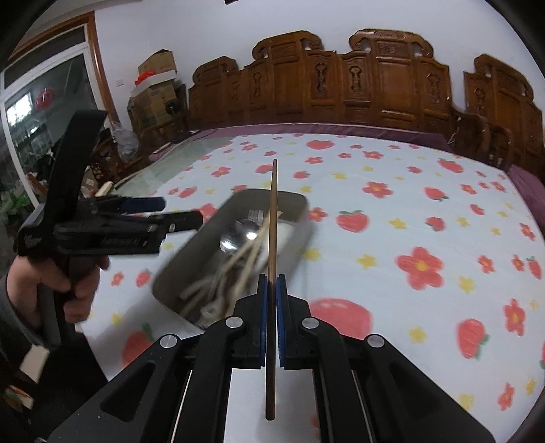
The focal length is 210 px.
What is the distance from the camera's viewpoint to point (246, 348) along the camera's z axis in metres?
0.069

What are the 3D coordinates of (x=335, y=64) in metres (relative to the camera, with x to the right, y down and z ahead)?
(0.391, -1.004, 0.938)

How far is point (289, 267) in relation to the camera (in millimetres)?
238

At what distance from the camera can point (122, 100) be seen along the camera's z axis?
4.687 ft

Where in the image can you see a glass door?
[44, 112]

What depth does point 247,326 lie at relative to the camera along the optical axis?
0.259 feet

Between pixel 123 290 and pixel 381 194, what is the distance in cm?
47.7

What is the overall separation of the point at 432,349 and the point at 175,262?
0.306 meters

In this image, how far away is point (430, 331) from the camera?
152 millimetres

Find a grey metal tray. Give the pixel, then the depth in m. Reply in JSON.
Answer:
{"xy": [191, 252], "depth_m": 0.257}

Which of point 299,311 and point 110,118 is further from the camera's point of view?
point 110,118

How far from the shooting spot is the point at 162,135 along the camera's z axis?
1.548 m

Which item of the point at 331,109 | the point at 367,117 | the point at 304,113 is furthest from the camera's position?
the point at 304,113

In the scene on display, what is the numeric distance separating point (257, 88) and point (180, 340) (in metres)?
1.621

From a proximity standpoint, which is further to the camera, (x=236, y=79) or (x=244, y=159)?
(x=236, y=79)

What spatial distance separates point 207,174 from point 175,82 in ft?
6.442

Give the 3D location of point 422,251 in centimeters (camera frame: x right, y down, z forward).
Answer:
(20.4, 2.9, 22.8)

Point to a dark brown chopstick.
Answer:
(273, 222)

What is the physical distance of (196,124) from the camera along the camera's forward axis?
1.720 metres

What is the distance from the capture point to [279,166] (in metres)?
0.490
